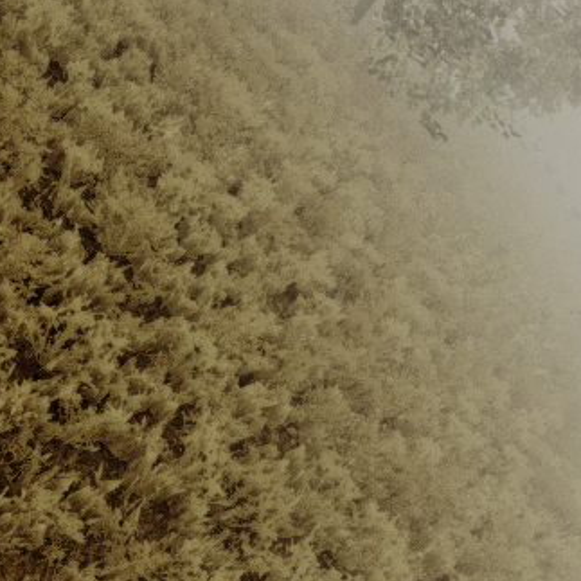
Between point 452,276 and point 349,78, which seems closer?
point 452,276

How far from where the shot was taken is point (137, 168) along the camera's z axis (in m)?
5.73

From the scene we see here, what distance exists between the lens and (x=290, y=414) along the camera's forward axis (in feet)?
18.4

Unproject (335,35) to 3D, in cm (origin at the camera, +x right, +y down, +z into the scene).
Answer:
(119, -637, 1457)

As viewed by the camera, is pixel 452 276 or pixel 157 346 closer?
pixel 157 346

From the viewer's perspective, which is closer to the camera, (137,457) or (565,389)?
(137,457)

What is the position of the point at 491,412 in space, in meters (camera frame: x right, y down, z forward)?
(3.39, 2.05, 9.29)

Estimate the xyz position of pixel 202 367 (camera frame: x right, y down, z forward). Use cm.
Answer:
(-70, 64, 478)

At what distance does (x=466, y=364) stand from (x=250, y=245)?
382cm

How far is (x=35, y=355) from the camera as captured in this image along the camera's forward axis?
4.21 m

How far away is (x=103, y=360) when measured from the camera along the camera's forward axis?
13.3ft

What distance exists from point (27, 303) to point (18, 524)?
1.72 meters

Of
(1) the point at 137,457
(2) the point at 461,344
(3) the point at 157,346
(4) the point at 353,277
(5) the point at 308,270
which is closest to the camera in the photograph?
(1) the point at 137,457

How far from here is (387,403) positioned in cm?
647

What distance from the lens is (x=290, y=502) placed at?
4.79 meters

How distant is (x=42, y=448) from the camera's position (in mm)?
3939

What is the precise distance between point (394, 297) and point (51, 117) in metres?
4.63

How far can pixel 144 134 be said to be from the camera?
21.4ft

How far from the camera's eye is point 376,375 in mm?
6814

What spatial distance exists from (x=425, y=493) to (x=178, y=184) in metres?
4.18

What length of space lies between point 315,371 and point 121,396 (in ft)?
8.28

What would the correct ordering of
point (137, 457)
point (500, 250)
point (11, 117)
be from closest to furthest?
point (137, 457) → point (11, 117) → point (500, 250)

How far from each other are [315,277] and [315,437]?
6.94ft
